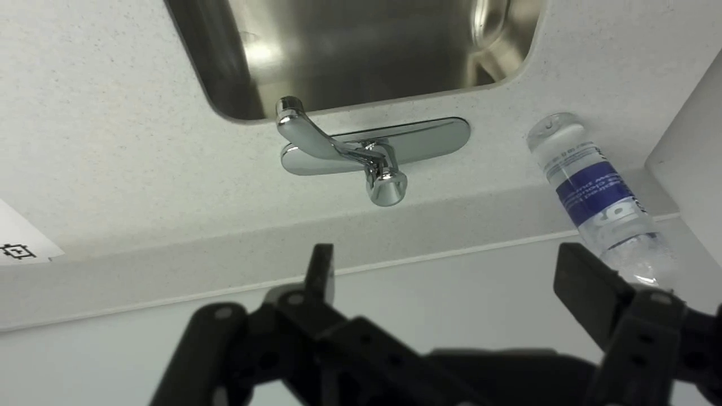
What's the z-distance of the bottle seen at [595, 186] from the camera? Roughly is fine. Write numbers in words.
Fifty-one centimetres
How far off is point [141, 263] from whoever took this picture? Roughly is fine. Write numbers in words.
Sixty-four centimetres
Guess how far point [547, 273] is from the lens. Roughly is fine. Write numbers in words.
Sixty centimetres
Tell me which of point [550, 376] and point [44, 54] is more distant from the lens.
Point [44, 54]
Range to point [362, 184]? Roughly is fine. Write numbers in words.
Sixty-two centimetres
